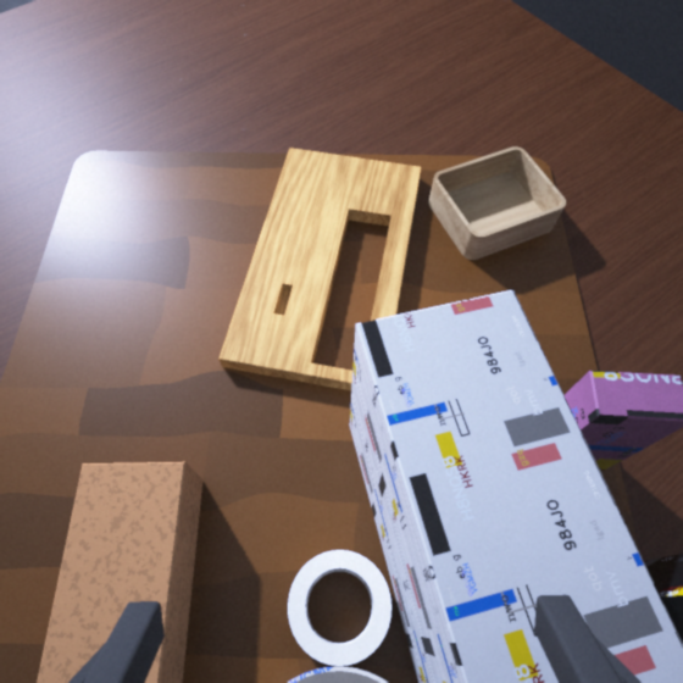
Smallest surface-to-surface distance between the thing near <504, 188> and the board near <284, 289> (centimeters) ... 1.0
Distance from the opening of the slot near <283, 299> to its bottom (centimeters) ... 0.7
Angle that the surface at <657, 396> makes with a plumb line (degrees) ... 90
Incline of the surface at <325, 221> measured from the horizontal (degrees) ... 0
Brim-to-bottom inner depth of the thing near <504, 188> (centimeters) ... 2.2
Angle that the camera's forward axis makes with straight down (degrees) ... 28
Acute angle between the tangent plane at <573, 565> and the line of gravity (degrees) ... 90
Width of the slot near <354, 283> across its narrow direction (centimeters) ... 3.0
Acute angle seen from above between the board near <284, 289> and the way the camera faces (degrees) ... 10
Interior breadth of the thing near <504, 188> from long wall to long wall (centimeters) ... 5.6
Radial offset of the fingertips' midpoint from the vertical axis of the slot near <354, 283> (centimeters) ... 18.9
